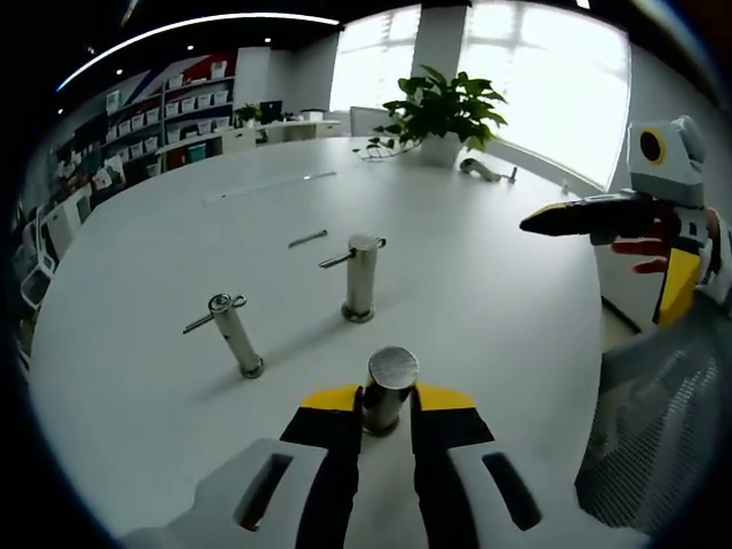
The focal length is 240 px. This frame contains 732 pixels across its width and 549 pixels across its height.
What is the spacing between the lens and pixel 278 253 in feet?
0.807

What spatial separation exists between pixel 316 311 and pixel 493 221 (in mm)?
367

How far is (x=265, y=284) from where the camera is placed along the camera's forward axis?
207 millimetres

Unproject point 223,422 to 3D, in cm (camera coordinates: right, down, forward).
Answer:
(-9.9, 8.8, 10.6)

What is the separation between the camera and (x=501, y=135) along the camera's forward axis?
6.249 ft

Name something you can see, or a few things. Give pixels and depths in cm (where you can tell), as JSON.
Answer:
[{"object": "potted plant", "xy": [446, 109], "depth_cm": 62.5}, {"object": "cotter pin", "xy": [334, 259]}]

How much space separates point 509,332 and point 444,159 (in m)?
0.713

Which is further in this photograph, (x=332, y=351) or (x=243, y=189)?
(x=243, y=189)

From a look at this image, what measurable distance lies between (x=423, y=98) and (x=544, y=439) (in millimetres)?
884

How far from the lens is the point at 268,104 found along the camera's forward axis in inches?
100.10

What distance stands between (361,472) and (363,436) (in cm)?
2.4

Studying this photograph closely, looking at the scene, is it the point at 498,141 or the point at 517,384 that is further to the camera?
the point at 498,141

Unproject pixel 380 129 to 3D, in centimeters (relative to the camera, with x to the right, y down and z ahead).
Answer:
(-0.8, -51.6, 71.8)

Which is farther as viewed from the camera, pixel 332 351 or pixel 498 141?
pixel 498 141

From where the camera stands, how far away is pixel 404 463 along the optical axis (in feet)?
0.358

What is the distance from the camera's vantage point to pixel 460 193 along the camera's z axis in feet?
1.680

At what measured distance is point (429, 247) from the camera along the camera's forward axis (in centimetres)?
29.6

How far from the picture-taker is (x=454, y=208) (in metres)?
0.424
